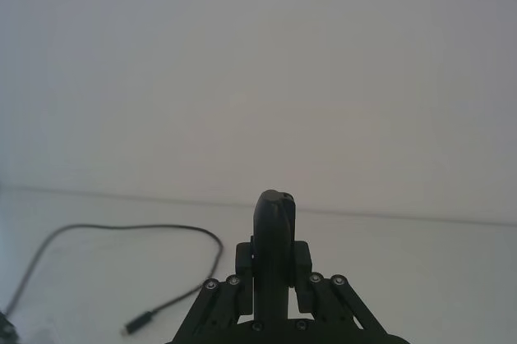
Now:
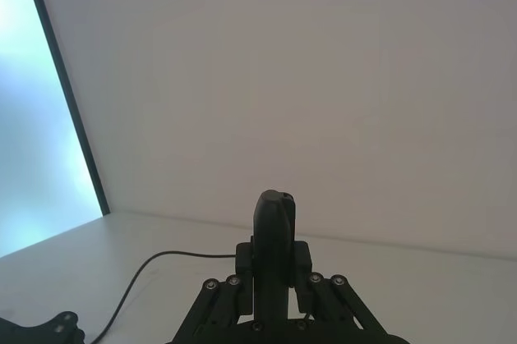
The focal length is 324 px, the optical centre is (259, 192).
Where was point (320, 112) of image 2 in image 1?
[226, 86]
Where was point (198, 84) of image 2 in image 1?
[98, 50]
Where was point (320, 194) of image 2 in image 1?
[228, 164]
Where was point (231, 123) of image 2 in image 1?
[137, 93]
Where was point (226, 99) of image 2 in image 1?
[131, 68]
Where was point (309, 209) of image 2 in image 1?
[218, 179]
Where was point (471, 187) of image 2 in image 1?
[352, 157]
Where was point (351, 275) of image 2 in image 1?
hidden
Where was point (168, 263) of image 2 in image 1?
[75, 237]
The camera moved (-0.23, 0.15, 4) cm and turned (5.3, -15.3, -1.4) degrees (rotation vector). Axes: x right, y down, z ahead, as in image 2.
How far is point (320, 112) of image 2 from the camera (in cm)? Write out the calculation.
Same point in image 1: (226, 86)
Lens distortion: small
Without the rotation = (226, 86) rotated by (-5.3, 15.3, 1.4) degrees = (315, 118)
Parallax in y = 118 - 112 = 6 px, too small to triangulate
Depth ≈ 55.1 cm
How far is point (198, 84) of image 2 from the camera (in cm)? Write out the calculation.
Same point in image 1: (98, 50)
Lens distortion: small
Without the rotation = (98, 50) rotated by (-5.3, 15.3, 1.4) degrees = (201, 92)
Parallax in y = 92 - 84 = 8 px, too small to triangulate
Depth ≈ 65.5 cm
